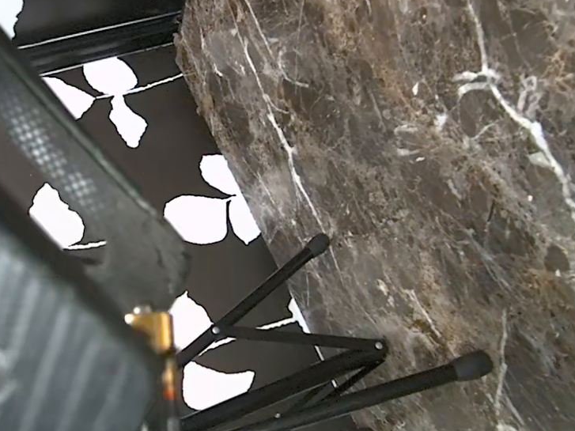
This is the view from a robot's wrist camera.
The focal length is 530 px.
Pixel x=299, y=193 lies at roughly 61.7 cm from the camera.
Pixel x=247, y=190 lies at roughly 72.5 cm from the camera.
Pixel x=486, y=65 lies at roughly 38.9 cm from the camera.
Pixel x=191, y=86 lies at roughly 79.7 cm from the camera.
